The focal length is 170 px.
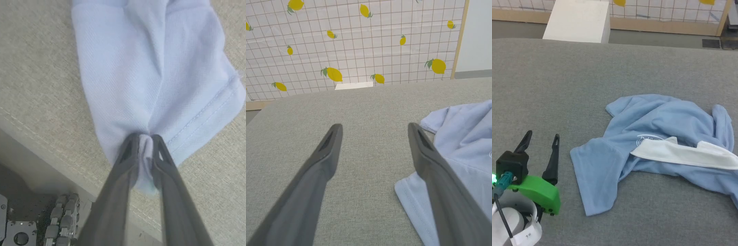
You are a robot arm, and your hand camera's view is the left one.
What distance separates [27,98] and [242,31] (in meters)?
0.180

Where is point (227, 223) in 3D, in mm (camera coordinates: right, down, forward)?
(103, 100, 156)

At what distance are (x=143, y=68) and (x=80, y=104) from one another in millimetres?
56

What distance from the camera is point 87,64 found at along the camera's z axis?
0.111 metres

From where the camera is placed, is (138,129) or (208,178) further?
(208,178)

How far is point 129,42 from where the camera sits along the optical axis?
109mm

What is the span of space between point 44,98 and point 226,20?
15.6cm

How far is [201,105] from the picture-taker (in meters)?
0.115

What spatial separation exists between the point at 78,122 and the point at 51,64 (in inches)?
1.85

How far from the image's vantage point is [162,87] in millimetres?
115

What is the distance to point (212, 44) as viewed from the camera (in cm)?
10.7

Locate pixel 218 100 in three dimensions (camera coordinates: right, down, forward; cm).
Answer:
(6.9, -1.6, 11.6)

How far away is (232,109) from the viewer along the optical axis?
0.120m

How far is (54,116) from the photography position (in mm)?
135

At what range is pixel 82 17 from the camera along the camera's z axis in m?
0.108

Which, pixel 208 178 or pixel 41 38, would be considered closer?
pixel 41 38

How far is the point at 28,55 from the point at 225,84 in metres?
0.142

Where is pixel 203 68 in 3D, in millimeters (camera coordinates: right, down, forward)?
(55, -37, 109)

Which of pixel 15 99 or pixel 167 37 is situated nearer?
pixel 167 37

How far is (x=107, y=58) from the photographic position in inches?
4.32

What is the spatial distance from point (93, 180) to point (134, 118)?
0.066 m
